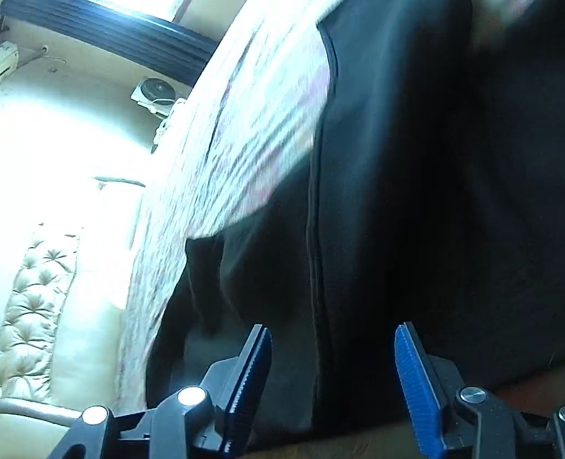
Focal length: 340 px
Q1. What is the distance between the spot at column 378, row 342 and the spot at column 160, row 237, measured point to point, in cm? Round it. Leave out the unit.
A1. 85

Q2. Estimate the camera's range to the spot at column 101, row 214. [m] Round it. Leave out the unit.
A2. 1.59

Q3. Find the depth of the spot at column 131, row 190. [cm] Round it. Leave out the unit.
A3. 175

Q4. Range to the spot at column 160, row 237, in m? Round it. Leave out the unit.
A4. 0.91

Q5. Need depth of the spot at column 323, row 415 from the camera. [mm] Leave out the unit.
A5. 157

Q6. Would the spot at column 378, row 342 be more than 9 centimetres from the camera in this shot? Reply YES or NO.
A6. YES.

